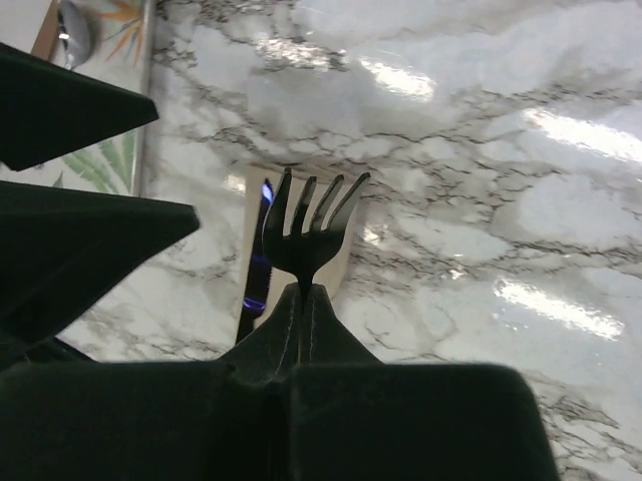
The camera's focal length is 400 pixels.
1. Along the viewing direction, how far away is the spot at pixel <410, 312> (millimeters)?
The camera is 299 mm from the spot at pixel <410, 312>.
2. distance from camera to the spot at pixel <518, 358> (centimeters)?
I'd estimate 27.9 cm.
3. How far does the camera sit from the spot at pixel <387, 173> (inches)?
About 10.9 in.
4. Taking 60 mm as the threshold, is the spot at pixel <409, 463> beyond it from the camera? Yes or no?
no
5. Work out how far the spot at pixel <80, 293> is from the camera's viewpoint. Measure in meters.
Roughly 0.154 m from the viewpoint.
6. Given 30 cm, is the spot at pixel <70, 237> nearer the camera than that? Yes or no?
yes
